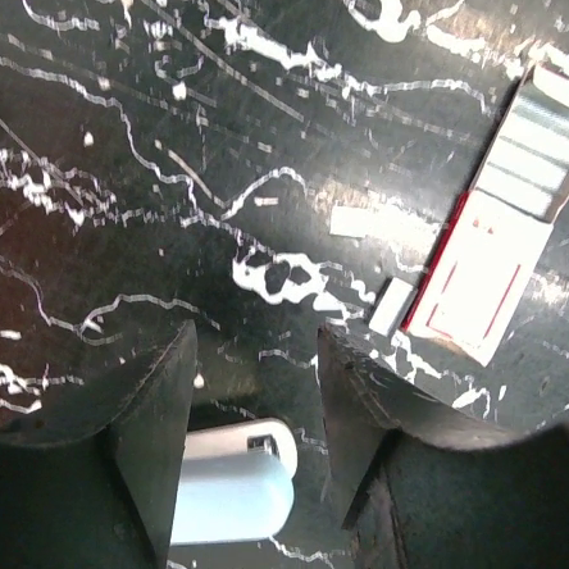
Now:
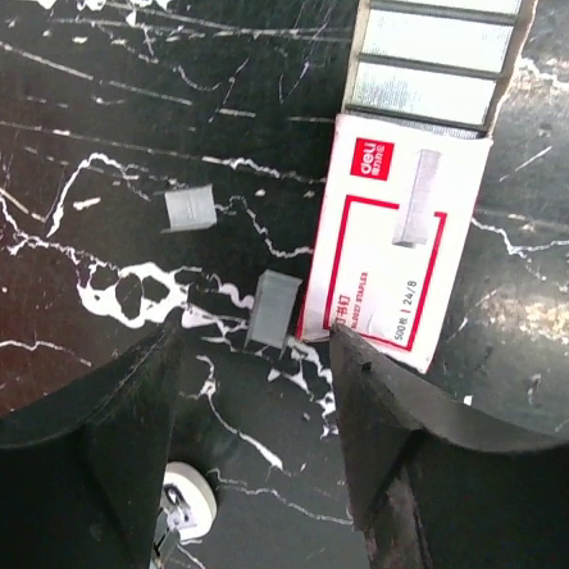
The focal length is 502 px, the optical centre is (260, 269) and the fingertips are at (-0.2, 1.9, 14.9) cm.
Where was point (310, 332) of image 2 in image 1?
[416, 325]
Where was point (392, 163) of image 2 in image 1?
[494, 227]
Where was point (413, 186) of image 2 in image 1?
[503, 243]
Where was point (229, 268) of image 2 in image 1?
[363, 270]
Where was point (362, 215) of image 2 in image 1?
[469, 256]
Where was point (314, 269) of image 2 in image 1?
[430, 285]
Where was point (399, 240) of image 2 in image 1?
[488, 276]
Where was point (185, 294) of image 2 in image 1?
[323, 283]
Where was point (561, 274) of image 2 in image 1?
out of view
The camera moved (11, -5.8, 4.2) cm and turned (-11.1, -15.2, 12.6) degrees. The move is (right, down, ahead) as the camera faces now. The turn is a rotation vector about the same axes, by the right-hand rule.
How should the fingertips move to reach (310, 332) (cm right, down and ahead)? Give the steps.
Same point in image 1: (416, 325)
Lens distortion: small
Corrected for the turn = (416, 325) rotated by (11.1, 15.2, -12.6) degrees = (578, 172)
Parallax in x = 578 − 310 = 268 px
Pixels from centre = 578 − 260 = 318 px
Depth = (focal length × move right − pixels from centre × move ahead) / parallax = (502 × 11 − 318 × 4.2) / 268 = (5522 − 1335.6) / 268 = 4186.4 / 268 = 15.6 cm
Right of the camera = (x − centre x) × depth / focal length = (310 − 260) × 15.6 / 502 = 1.6 cm
Down from the camera = (y − centre y) × depth / focal length = (332 − 269) × 15.6 / 502 = 2.0 cm
Offset = (right, down, depth) − fingertips = (1.6, 2.0, 15.6) − (-0.2, 1.9, 14.9) = (1.8, 0.1, 0.7) cm
Is that point where the fingertips would close? yes
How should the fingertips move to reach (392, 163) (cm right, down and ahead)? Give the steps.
Same point in image 1: (494, 227)
Lens distortion: small
Corrected for the turn = (494, 227) rotated by (11.1, 15.2, -12.6) degrees = (670, 28)
Parallax in x = 670 − 392 = 278 px
Pixels from centre = 670 − 260 = 410 px
Depth = (focal length × move right − pixels from centre × move ahead) / parallax = (502 × 11 − 410 × 4.2) / 278 = (5522 − 1722) / 278 = 3800 / 278 = 13.7 cm
Right of the camera = (x − centre x) × depth / focal length = (392 − 260) × 13.7 / 502 = 3.6 cm
Down from the camera = (y − centre y) × depth / focal length = (163 − 269) × 13.7 / 502 = -2.9 cm
Offset = (right, down, depth) − fingertips = (3.6, -2.9, 13.7) − (-0.2, 1.9, 14.9) = (3.8, -4.8, -1.2) cm
Is that point where the fingertips would close? no
